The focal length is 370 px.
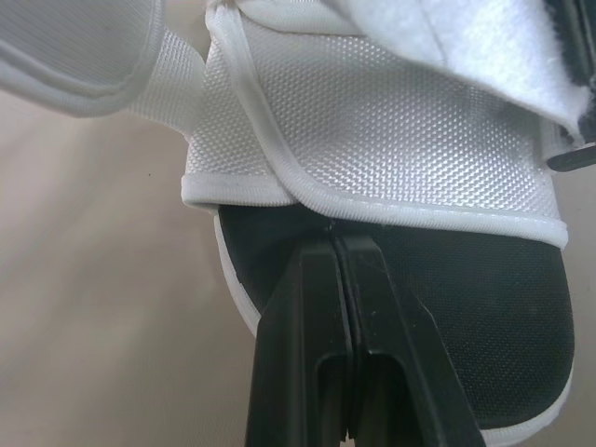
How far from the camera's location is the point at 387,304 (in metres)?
0.06

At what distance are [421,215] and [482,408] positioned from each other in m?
0.04

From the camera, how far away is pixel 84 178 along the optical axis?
0.417ft

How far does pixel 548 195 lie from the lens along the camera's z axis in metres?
0.09

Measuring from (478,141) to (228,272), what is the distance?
74 mm

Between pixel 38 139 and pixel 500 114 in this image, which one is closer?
pixel 500 114

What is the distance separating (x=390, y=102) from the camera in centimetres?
9.2

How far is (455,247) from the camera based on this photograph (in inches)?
3.56

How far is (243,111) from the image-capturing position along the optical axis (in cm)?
9.6

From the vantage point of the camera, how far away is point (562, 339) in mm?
88

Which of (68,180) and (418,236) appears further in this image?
(68,180)

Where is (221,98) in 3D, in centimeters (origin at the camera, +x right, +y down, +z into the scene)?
(-2.1, -3.5, 10.0)

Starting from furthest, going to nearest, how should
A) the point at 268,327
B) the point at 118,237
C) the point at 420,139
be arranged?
1. the point at 118,237
2. the point at 420,139
3. the point at 268,327

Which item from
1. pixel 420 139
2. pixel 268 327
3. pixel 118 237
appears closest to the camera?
pixel 268 327

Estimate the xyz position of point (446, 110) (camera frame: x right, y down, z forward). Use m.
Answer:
(0.038, -0.029, 0.093)

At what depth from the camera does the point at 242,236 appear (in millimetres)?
97

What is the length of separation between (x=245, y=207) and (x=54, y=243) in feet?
0.23

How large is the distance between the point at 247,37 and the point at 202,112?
0.076 feet

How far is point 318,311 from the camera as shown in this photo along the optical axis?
0.199 ft

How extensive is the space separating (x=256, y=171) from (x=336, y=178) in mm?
22

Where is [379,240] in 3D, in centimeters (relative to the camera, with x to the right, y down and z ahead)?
(2.0, 0.4, 9.2)

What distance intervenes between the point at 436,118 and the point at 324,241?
43mm

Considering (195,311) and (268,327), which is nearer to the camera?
(268,327)
